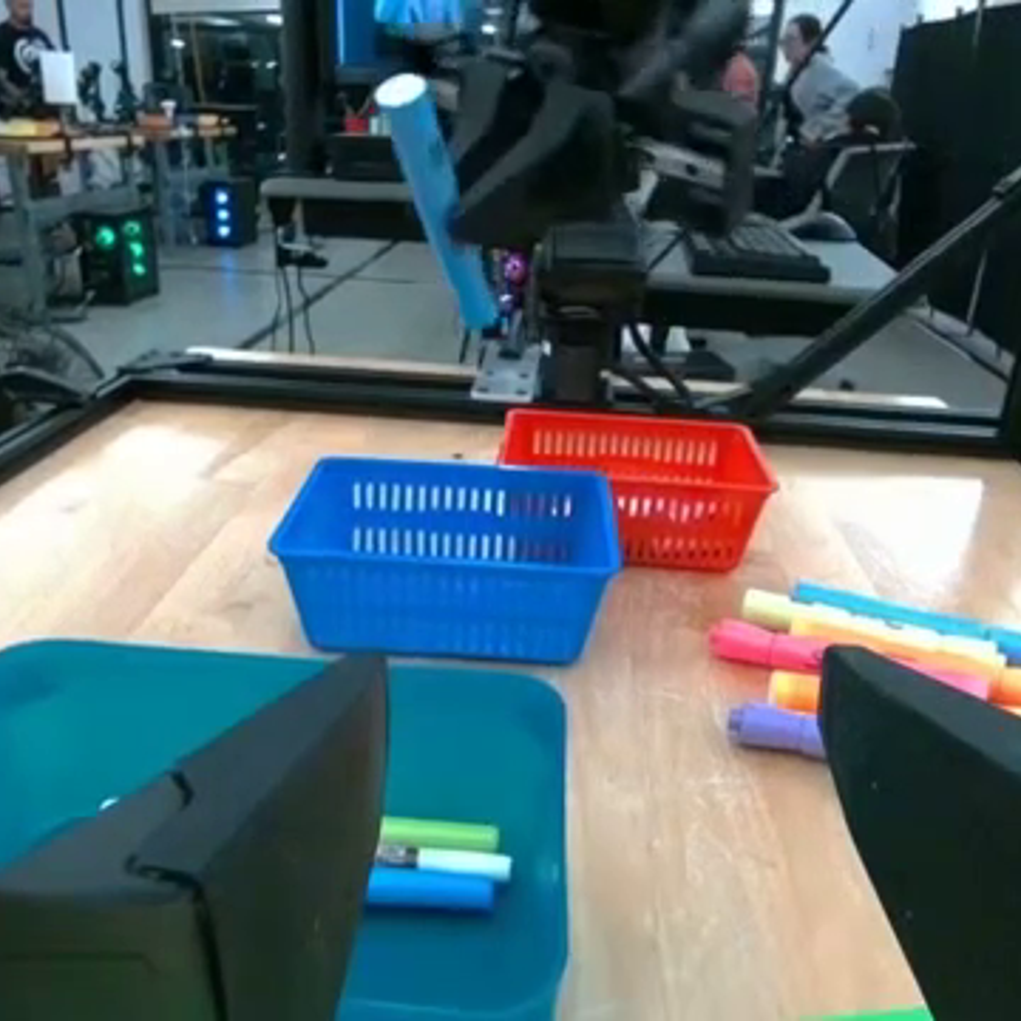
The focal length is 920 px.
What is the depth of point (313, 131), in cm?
112.9
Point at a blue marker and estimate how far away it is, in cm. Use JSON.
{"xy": [406, 103], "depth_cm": 33.4}
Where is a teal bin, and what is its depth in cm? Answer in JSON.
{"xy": [72, 718], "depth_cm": 31.4}
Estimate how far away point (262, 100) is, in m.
4.246
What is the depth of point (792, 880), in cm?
30.7
